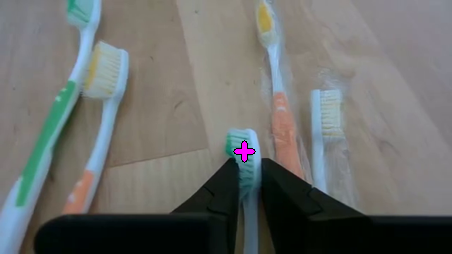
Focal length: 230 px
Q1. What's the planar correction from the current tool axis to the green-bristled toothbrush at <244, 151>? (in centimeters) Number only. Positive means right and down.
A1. [-0.2, -0.5]

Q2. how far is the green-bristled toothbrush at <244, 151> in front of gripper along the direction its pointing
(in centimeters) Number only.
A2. 0.6

